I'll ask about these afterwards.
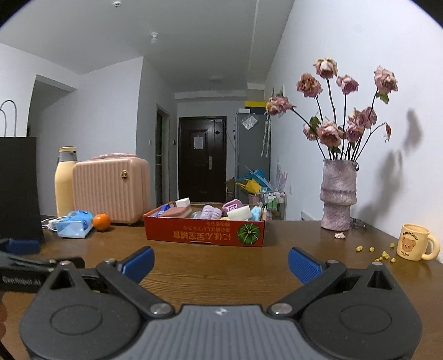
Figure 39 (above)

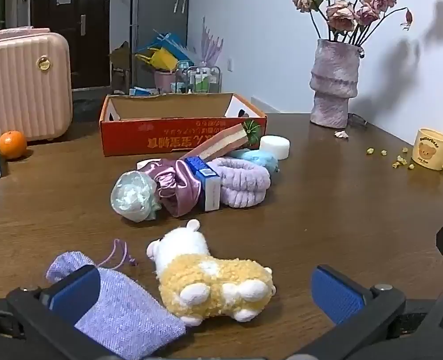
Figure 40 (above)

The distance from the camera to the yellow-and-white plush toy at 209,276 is 0.27 meters.
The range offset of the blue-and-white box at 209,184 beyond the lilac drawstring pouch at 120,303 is 0.19 meters.
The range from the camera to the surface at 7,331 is 0.08 meters.
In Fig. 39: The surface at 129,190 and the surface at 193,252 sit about 0.33 meters from each other.
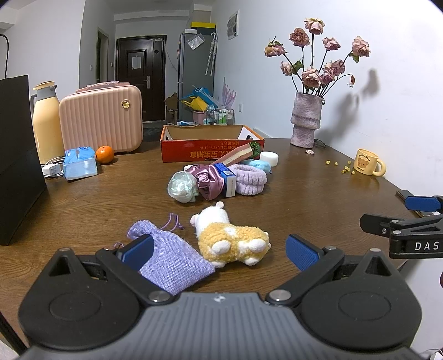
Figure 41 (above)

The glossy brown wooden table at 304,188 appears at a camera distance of 0.52 meters.
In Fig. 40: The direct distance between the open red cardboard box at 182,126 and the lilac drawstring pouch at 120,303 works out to 0.42 meters.
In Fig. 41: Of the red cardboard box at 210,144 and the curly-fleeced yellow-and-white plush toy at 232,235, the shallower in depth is the curly-fleeced yellow-and-white plush toy.
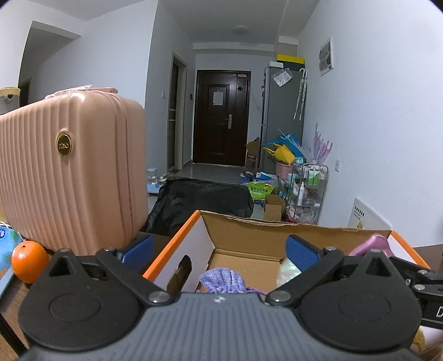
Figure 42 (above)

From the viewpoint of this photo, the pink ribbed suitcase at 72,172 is 0.19 meters away.
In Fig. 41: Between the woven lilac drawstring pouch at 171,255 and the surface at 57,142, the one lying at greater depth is the surface at 57,142.
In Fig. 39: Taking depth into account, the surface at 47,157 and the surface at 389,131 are 4.47 meters apart.
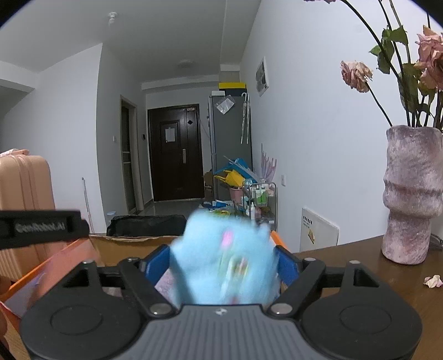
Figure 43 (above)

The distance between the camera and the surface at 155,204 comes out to 4.35 meters.
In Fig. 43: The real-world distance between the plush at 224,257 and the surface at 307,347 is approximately 0.08 meters.
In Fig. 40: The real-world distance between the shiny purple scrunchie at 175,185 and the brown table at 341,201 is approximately 0.28 meters.
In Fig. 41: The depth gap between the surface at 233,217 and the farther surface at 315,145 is 0.51 meters.
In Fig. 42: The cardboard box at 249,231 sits 0.30 meters from the camera.
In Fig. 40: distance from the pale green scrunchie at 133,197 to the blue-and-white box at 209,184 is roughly 0.10 meters
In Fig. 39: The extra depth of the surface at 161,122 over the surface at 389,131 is 3.61 meters.
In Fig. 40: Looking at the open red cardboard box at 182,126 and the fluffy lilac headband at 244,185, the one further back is the open red cardboard box.
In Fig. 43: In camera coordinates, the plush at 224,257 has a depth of 0.11 meters.
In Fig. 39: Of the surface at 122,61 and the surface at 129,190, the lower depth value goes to the surface at 129,190.
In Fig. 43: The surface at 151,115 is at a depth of 4.13 meters.
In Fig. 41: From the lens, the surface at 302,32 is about 0.53 meters away.
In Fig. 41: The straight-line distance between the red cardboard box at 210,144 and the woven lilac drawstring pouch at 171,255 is 0.42 meters.
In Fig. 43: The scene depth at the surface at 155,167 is 4.39 meters.
